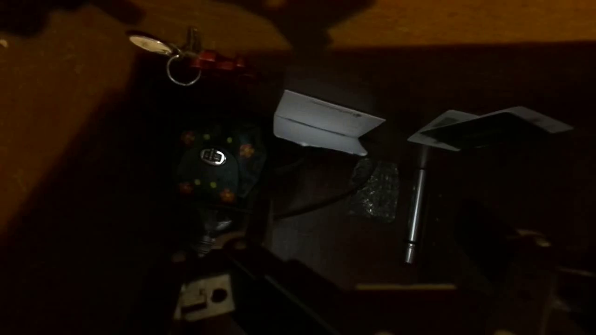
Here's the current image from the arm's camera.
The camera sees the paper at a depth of 0.315 meters.
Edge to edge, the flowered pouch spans 0.087 meters.
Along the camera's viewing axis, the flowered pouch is 0.343 meters out.
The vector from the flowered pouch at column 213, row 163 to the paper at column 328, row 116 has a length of 0.124 meters.
